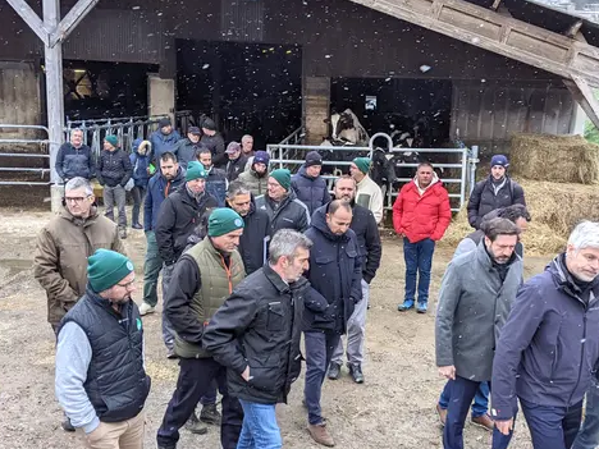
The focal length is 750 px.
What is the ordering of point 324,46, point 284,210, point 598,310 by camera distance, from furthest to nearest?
point 324,46 → point 284,210 → point 598,310

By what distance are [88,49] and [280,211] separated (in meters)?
9.58

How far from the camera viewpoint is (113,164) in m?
9.95

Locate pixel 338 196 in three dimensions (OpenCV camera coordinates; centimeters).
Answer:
(29, -21, 562)

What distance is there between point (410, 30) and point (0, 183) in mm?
7199

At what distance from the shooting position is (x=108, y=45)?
14073mm

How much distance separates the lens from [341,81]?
18.0 meters

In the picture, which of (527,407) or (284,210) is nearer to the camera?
(527,407)

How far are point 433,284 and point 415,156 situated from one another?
159 inches

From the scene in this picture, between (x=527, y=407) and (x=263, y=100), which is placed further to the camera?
(x=263, y=100)

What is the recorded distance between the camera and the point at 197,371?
4.18m

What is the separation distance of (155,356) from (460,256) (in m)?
2.91

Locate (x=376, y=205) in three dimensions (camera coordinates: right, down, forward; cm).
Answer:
(75, -18, 725)

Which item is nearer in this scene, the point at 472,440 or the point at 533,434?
the point at 533,434

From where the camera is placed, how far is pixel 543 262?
374 inches

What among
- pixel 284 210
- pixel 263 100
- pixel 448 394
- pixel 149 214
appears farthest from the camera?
pixel 263 100

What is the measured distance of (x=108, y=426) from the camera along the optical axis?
3368 mm

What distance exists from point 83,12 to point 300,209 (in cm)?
652

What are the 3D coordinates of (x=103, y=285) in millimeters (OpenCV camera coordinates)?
(-841, 265, 3275)

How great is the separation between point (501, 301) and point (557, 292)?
2.98ft

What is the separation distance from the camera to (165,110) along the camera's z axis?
14.3 metres

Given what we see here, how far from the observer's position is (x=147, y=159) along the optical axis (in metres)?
10.3

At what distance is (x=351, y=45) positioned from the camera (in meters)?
13.5
